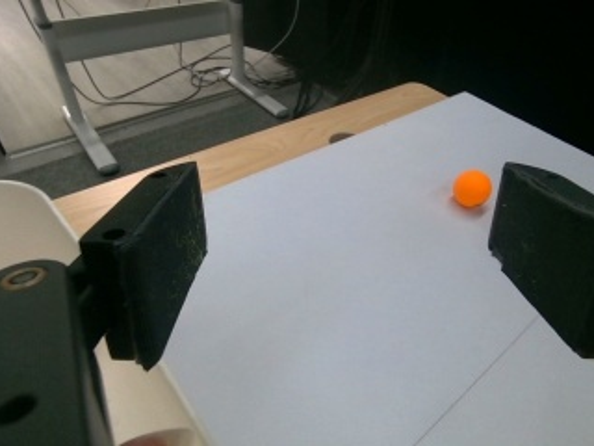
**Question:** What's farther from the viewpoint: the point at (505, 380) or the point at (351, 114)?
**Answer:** the point at (351, 114)

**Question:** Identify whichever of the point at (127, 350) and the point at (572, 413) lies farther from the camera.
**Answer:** the point at (572, 413)

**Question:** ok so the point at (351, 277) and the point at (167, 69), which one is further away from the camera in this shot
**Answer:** the point at (167, 69)

